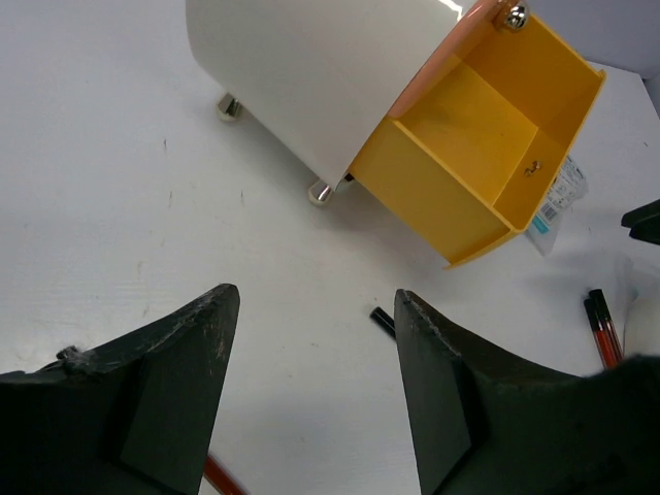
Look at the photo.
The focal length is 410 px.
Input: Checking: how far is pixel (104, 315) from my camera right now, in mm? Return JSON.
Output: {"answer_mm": 309}
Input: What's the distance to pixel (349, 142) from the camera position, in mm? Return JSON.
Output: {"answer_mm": 278}
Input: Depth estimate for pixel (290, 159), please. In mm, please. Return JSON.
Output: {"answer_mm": 415}
